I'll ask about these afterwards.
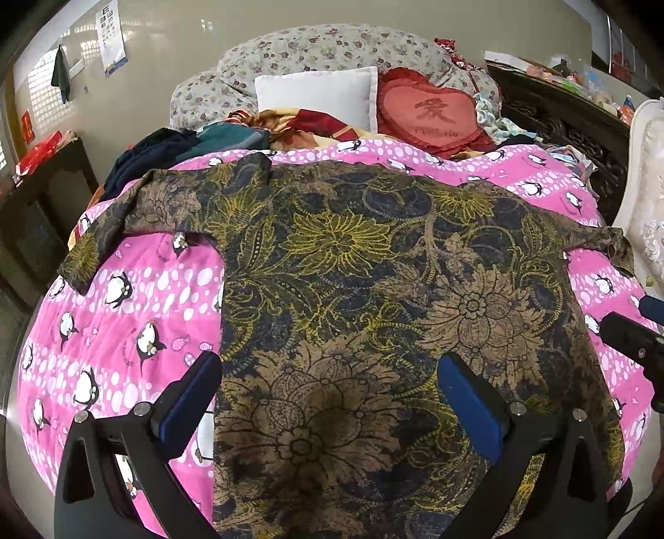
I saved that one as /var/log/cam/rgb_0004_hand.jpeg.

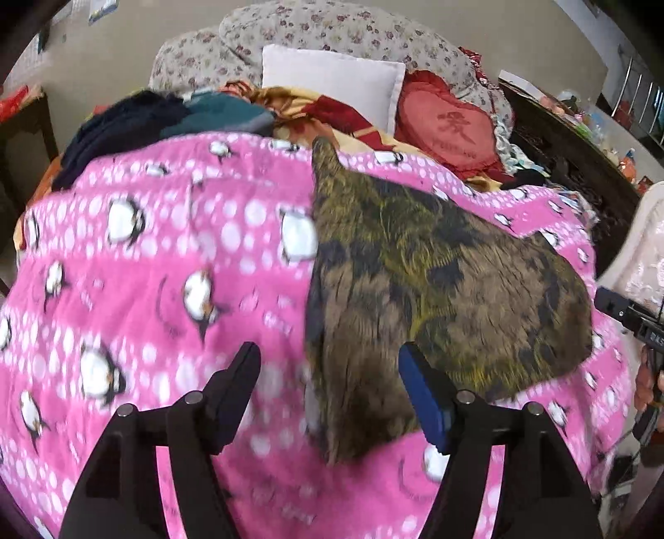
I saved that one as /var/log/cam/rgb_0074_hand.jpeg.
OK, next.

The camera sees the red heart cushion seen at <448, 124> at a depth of 23.4 inches.
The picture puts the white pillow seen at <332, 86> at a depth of 20.4 inches.
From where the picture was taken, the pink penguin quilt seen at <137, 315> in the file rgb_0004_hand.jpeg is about 8.8 inches away.
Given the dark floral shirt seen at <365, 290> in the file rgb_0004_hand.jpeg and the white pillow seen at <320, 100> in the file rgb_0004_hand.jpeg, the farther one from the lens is the white pillow.
